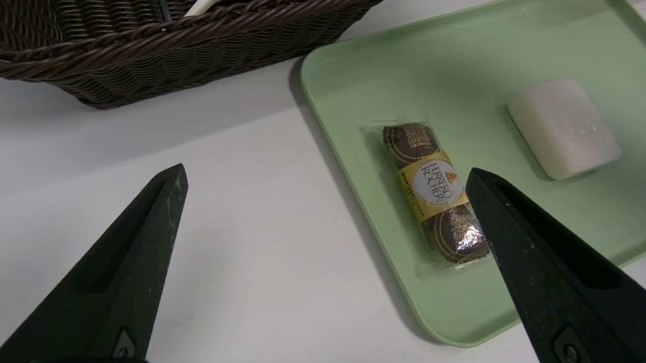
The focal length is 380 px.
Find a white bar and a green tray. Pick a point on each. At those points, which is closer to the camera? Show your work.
White bar: pixel (564, 127), depth ≈ 31.4 cm
Green tray: pixel (448, 53), depth ≈ 36.7 cm
Depths: 31.4 < 36.7
Closer to the camera: white bar
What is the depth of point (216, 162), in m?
0.30
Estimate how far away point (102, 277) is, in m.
0.08
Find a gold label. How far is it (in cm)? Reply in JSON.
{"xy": [434, 191], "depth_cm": 27.4}
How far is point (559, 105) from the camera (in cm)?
32.3
